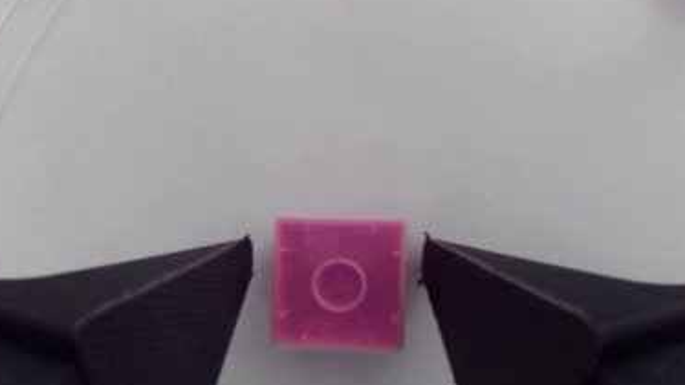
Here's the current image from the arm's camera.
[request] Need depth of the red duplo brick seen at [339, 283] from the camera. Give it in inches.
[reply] 3.8 in
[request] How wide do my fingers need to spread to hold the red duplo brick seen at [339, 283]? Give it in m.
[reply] 0.032 m
